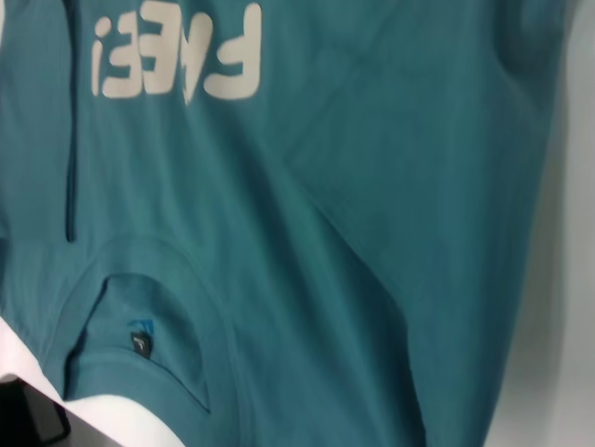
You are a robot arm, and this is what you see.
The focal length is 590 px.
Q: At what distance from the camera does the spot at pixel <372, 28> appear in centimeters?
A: 25.0 cm
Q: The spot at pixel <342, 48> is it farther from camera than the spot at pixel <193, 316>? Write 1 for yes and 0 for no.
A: 0
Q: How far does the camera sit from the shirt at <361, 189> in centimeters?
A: 24.9 cm
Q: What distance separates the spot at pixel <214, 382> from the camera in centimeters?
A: 30.3 cm
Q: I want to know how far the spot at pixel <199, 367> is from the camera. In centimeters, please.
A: 31.1 cm
